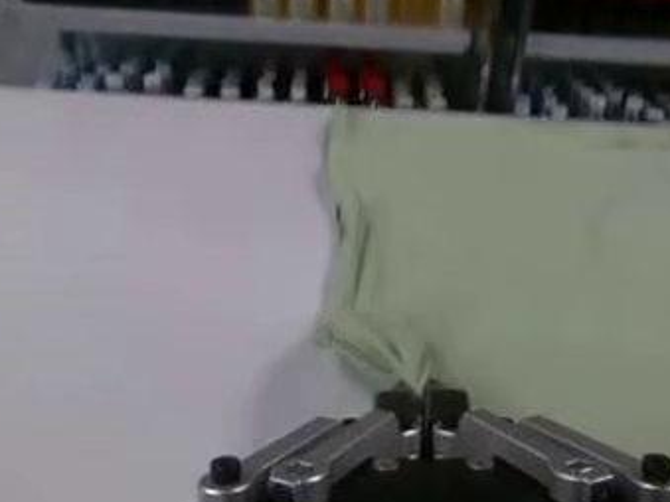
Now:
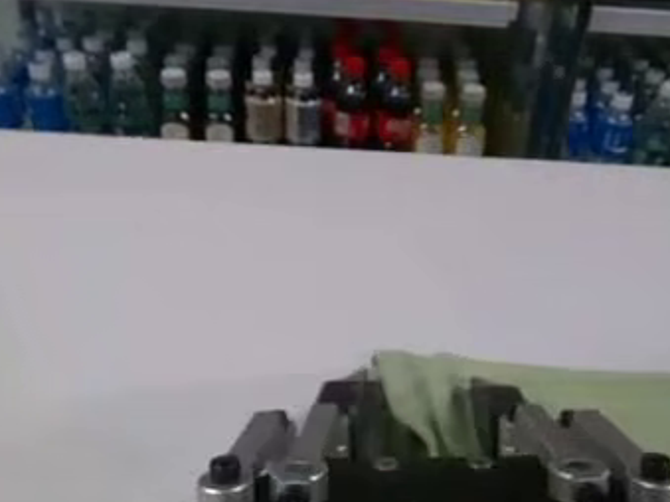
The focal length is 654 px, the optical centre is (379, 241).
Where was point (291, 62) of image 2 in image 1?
[289, 83]
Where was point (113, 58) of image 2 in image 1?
[145, 79]
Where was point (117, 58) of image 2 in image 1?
[148, 79]
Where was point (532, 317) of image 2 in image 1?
[426, 172]
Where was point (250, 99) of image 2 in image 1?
hidden
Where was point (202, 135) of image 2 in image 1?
hidden
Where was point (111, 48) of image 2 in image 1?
[142, 70]
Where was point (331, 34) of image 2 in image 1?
[320, 61]
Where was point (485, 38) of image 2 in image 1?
[450, 69]
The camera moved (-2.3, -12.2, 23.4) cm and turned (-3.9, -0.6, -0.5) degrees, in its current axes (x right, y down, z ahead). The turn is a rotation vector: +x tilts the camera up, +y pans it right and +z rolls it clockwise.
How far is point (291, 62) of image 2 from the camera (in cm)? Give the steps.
Match in image 1: (289, 83)
Lens distortion: small
With the camera's turn undone = (289, 83) rotated by (3.9, 0.6, 0.5) degrees = (296, 35)
Shift in y = 35 - 62 = -27 px
Pixels from centre = 35 - 241 = -206 px
Depth = (focal length * move down - pixels from centre * move ahead) / shift = (654 * (-12.2) - (-206) * 23.4) / (-27) = (-7978.8 - (-4820.4)) / (-27) = -3158.4 / (-27) = 117.0 cm
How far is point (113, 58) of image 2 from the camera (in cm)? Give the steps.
Match in image 1: (145, 79)
Lens distortion: small
With the camera's turn undone = (145, 79) rotated by (3.9, 0.6, 0.5) degrees = (150, 30)
Shift in x = 150 - 113 = 37 px
Pixels from centre = 150 - 379 = -229 px
Depth = (focal length * move right - pixels from centre * move ahead) / shift = (654 * (-2.3) - (-229) * 23.4) / 37 = (-1504.2 - (-5358.6)) / 37 = 3854.4 / 37 = 104.2 cm
